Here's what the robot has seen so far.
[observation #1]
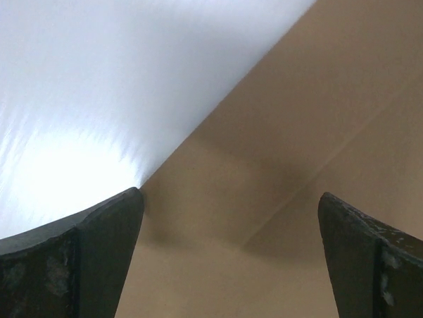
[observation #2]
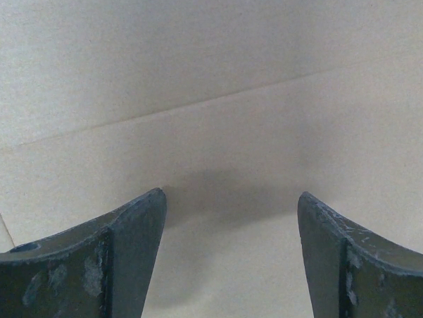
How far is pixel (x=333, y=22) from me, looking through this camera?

142 mm

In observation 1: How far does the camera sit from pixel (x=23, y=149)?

153 mm

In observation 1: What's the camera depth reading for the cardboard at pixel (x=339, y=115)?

137 mm

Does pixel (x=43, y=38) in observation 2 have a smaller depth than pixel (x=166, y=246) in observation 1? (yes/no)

yes

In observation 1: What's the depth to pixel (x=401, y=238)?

84 mm

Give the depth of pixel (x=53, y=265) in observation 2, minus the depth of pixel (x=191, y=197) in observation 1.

-87 mm

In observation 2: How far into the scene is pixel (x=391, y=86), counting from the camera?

152 mm

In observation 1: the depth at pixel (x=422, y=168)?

140 mm

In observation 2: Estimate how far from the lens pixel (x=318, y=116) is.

151 mm

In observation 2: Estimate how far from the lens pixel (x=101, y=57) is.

134 mm

